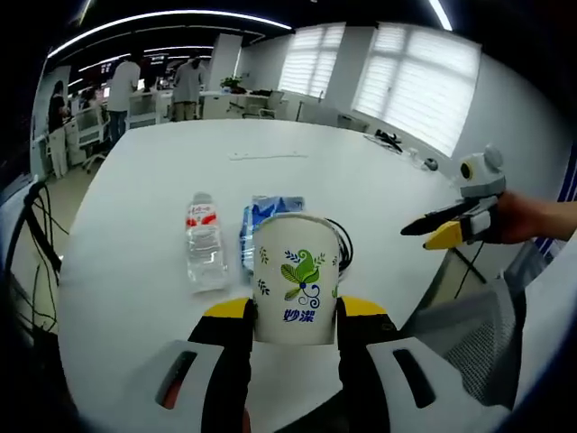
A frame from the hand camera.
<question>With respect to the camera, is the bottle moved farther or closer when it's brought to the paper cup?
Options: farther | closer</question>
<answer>closer</answer>
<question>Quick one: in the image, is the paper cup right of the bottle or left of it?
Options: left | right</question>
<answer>right</answer>
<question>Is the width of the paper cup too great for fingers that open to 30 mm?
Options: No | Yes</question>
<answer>Yes</answer>
